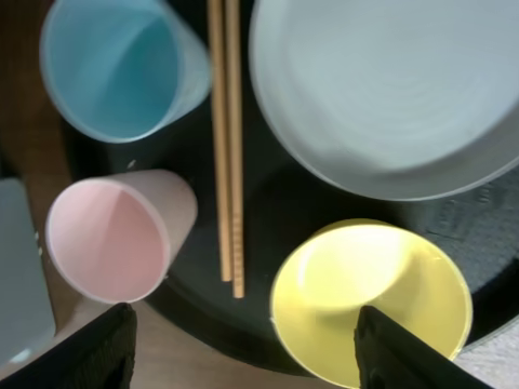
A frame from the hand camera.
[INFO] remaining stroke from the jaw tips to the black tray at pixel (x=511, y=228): 0.133 m
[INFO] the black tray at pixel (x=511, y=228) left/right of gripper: right
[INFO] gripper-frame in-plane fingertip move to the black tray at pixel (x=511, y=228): right by 0.180 m, then down by 0.048 m
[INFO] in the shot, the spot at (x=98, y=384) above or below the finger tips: below
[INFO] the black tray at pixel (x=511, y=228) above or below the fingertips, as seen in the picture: above
